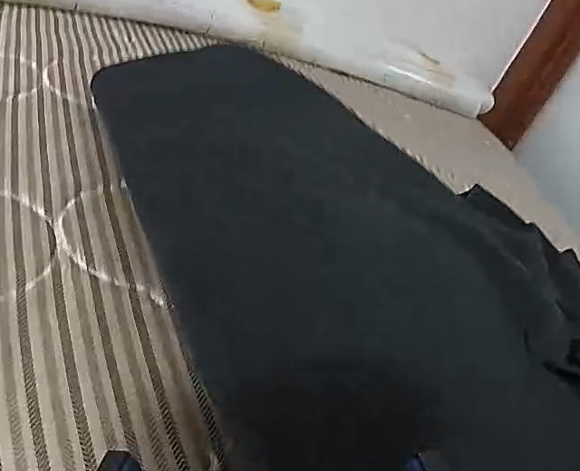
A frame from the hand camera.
<question>Between the surface at (322, 453) and the surface at (61, 374), how far is it? Give it in metres. Digits only.</question>
<answer>0.10</answer>
<question>Camera-to-surface at (322, 453) range? Give it in metres. Digits only.</question>
<answer>0.16</answer>
<question>Which is the more distant of the surface at (237, 32) and the surface at (188, 387)?</question>
<answer>surface at (237, 32)</answer>
